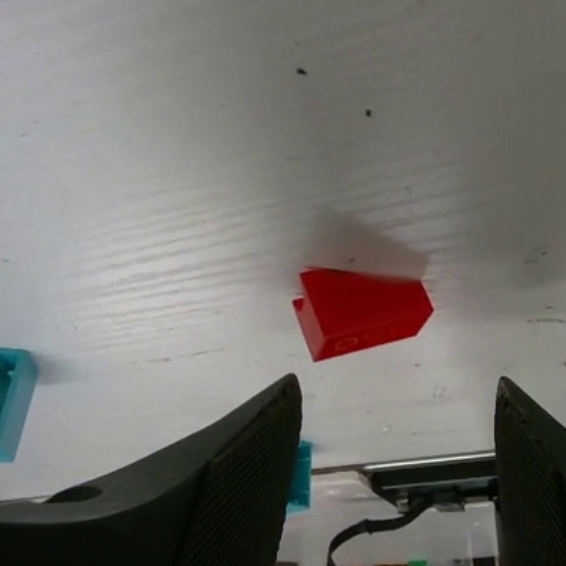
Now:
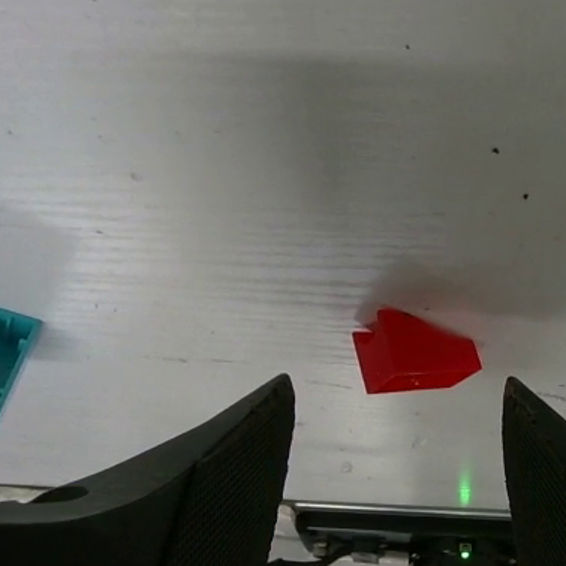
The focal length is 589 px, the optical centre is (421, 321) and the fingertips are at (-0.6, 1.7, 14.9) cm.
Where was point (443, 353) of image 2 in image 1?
[387, 302]
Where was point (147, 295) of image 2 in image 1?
[106, 305]
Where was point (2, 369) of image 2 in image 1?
[1, 401]
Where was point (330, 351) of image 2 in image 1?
[281, 323]
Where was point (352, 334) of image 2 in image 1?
[292, 303]
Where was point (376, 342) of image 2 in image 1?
[306, 307]
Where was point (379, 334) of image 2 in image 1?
[306, 299]
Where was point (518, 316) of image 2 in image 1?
[463, 246]
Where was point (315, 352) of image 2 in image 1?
[271, 327]
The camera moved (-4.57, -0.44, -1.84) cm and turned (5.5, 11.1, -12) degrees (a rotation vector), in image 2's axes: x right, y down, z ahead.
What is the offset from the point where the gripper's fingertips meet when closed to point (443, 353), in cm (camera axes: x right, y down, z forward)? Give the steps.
Same point in image 1: (387, 302)
Lens distortion: small
Without the rotation = (387, 302) rotated by (-5.5, -11.1, 12) degrees = (269, 340)
Disparity in x = 269 − 443 = -174 px
Pixels from centre = 269 − 421 = -152 px
Depth = (focal length × move right − pixels from centre × move ahead) ÷ disparity = (589 × (-4.57) − (-152) × (-1.84)) ÷ (-174) = (-2691.73 − 279.68) ÷ (-174) = -2971.41 ÷ (-174) = 17.1 cm
Right of the camera = (x − centre x) × depth ÷ focal length = (443 − 421) × 17.1 ÷ 589 = 0.6 cm
Down from the camera = (y − centre y) × depth ÷ focal length = (353 − 321) × 17.1 ÷ 589 = 0.9 cm
From the fingertips = (right, down, depth) − fingertips = (0.6, 0.9, 17.1) − (-0.6, 1.7, 14.9) = (1.2, -0.8, 2.2) cm
If I closed now, would that point be between the fingertips? no
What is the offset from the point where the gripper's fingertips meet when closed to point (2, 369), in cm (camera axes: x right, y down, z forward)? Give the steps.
Same point in image 1: (1, 401)
Lens distortion: small
Without the rotation = (1, 401) rotated by (-5.5, -11.1, 12) degrees = (-224, 358)
Disparity in x = -224 − 2 = -226 px
Pixels from centre = -224 − 421 = -645 px
Depth = (focal length × move right − pixels from centre × move ahead) ÷ disparity = (589 × (-4.57) − (-645) × (-1.84)) ÷ (-226) = (-2691.73 − 1186.8) ÷ (-226) = -3878.53 ÷ (-226) = 17.2 cm
Right of the camera ≈ -12.4 cm
Down from the camera ≈ 1.4 cm
From the fingertips = (right, down, depth) − fingertips = (-12.4, 1.4, 17.2) − (-0.6, 1.7, 14.9) = (-11.8, -0.3, 2.3) cm
If I closed now, would that point be between the fingertips? no
